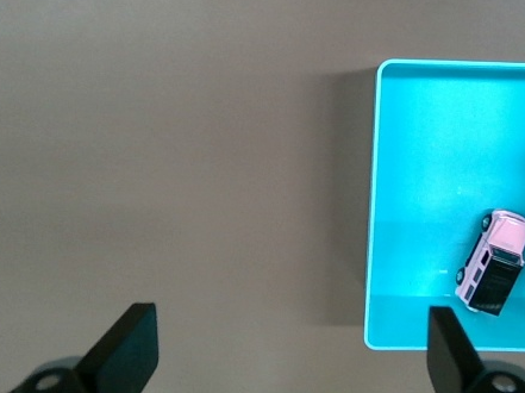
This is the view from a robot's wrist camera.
Query: If air were blown at the pink jeep toy from the photo's middle outward, which way would the pink jeep toy be pushed, left or right?
Result: Right.
Query: Compared with panning left, does panning the camera right carry less or more chance of the pink jeep toy blocking the middle of the view?
Result: More.
Query: The turquoise bin at x=474, y=137 should sit in the middle of the final image. Trimming is not allowed, only adding canvas: which side, left or right?
Result: Right.
